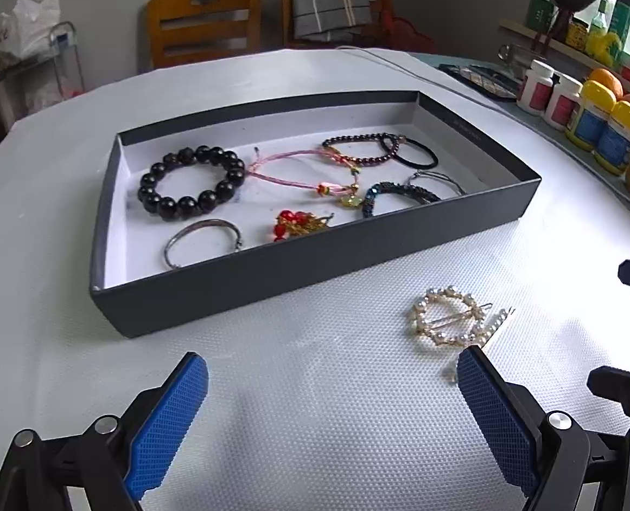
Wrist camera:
Pick the nearer of pixel x=413, y=414 and pixel x=140, y=185. Answer in a sentence.
Answer:
Pixel x=413, y=414 is in front.
Please identify which of pixel x=503, y=452 and pixel x=216, y=82 is nearest the camera. Answer in a sentence.
Answer:
The closer one is pixel x=503, y=452.
how far away is pixel x=279, y=86 from the camera in this shot
Tell me briefly.
Answer:
Around 40.3 centimeters.
From this vantage point, how far off is pixel x=552, y=341? Tell me briefly.
Answer:
Roughly 16.0 centimeters.
Report the point-to-point distance between pixel x=552, y=341 and pixel x=503, y=452. Tell me briefly.
Answer:
Around 13.0 centimeters.
What's the 3D distance pixel x=279, y=86 to pixel x=140, y=185? Tell me briefly.
Answer:
Roughly 25.7 centimeters.
Distance of pixel x=551, y=180 from camera < 50 centimeters? Write 1 for yes and 0 for no.
Answer:
1
